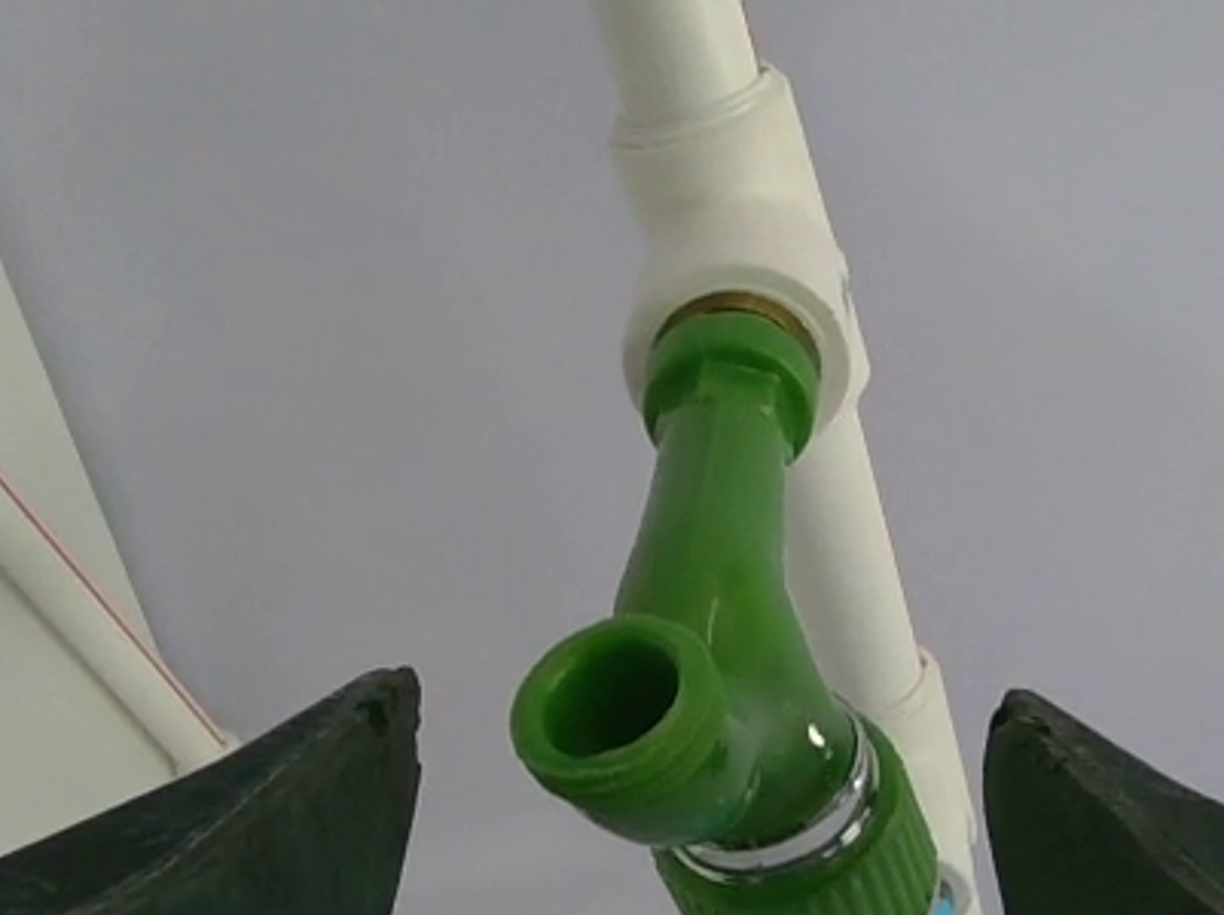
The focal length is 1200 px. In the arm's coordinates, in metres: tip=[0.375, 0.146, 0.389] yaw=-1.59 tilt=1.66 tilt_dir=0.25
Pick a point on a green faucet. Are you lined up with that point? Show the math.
Green faucet: at (682, 718)
Spot straight below the gripper: (693, 707)
Error right in the picture ≈ -0.017 m
Error up in the picture ≈ -0.021 m
Picture right, in the arm's axes = (cos(yaw), sin(yaw)) = (cos(-1.59), sin(-1.59)) = (-0.019, -1.000)
Picture up, in the arm's axes = (-sin(yaw), cos(yaw)) = (1.000, -0.019)
Move = error right × picture right + error up × picture up = -0.017 × (-0.019, -1.000) + (-0.021) × (1.000, -0.019) = (-0.021, 0.017) m
Goal = tip + move = (0.375, 0.146) + (-0.021, 0.017) = (0.354, 0.163) m
Distance to move = √((-0.021)² + 0.017²) = 0.027 m
Lined up (within 0.02 m)? 0.027 ≥ 0.02, so no
